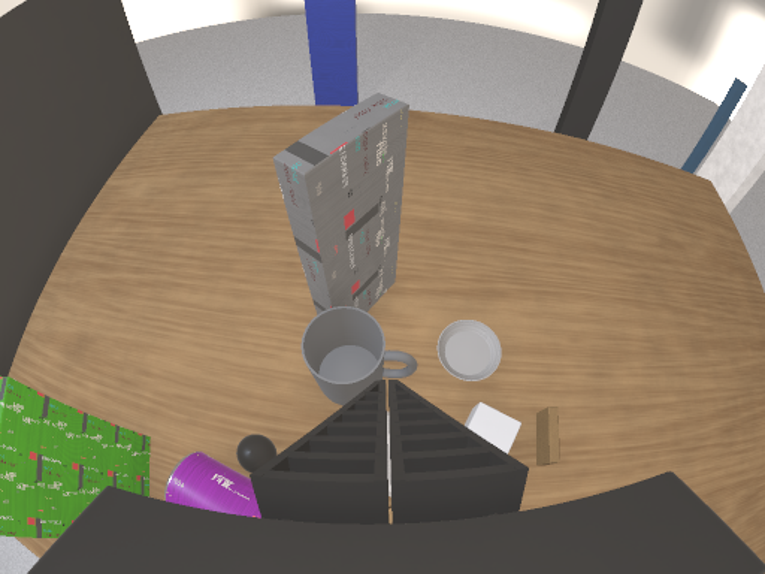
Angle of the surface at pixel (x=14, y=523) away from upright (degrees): 0 deg
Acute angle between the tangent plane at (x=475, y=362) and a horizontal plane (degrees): 1 deg
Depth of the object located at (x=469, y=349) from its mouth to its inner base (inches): 0.4 in
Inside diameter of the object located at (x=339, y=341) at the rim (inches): 2.8 in
